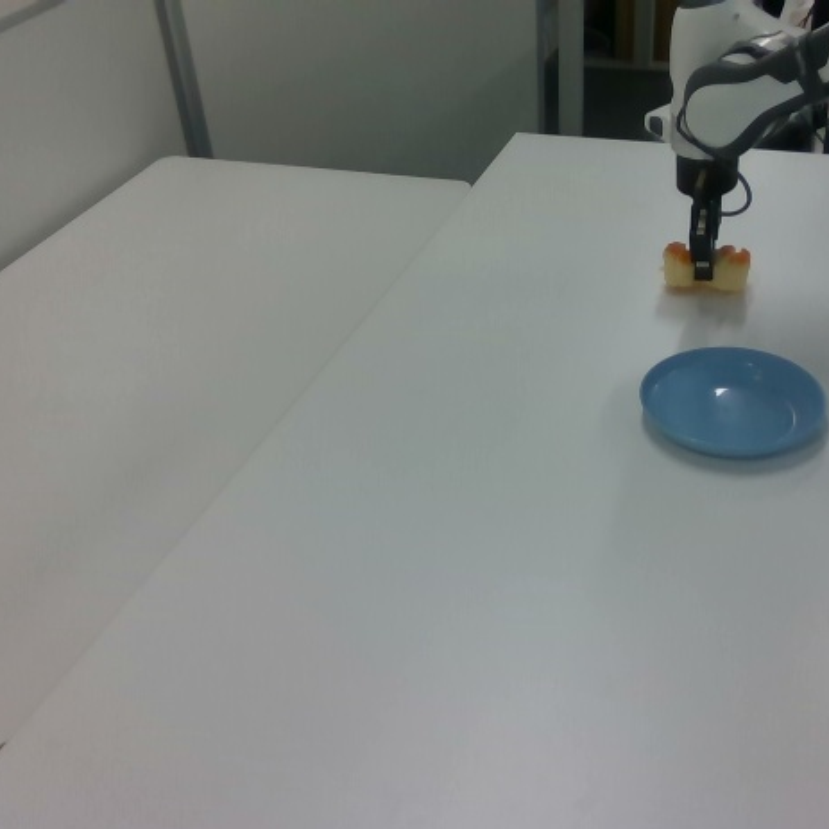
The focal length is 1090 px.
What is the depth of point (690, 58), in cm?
122.4
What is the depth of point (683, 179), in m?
1.336
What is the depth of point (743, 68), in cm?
110.8
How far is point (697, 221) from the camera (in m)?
1.352
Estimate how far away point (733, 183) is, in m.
1.334
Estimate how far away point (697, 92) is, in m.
1.145
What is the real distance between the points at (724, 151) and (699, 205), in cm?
17.8
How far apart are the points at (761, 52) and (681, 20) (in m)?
0.110
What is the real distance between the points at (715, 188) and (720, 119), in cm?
19.6
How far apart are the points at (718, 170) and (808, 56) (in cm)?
26.1
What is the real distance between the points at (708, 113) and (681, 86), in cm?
13.1
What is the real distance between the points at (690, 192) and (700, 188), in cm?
1.5
